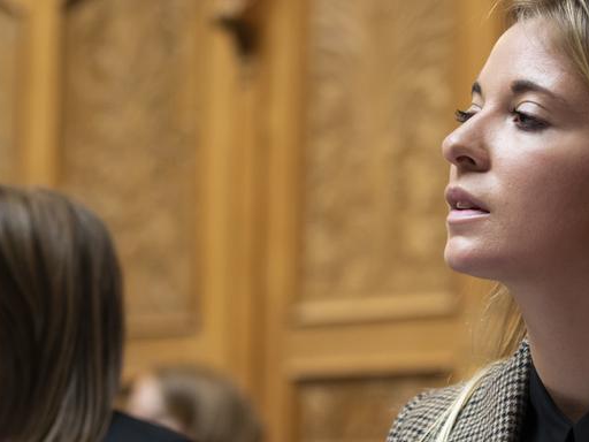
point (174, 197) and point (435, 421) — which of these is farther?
point (174, 197)

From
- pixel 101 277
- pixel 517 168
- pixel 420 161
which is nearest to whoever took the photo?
pixel 517 168

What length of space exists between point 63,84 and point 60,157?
0.72ft

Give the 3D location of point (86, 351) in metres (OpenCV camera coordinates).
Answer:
(-0.36, 0.22, 4.90)

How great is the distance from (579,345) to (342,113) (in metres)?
4.17

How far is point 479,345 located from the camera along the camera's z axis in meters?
3.83

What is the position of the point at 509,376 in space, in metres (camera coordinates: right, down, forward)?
(0.26, 0.19, 3.49)

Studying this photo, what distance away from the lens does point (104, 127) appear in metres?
8.49

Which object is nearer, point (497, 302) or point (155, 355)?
point (497, 302)

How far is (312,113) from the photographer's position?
7.56 m

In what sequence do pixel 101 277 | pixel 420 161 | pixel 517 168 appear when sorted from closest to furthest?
1. pixel 517 168
2. pixel 101 277
3. pixel 420 161

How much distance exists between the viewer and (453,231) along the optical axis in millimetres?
3268

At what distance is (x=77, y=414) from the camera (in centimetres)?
478

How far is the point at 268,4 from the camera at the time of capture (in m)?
7.85

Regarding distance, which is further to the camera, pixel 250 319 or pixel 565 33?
pixel 250 319

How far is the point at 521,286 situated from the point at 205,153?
4.73 m

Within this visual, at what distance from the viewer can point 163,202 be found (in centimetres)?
816

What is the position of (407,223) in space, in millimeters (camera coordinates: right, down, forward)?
(284, 7, 7149)

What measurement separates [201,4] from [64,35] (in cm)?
73

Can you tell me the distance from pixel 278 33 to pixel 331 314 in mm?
871

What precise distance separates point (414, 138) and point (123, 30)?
1574 millimetres

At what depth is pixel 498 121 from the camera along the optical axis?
10.8ft

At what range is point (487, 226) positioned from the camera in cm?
321
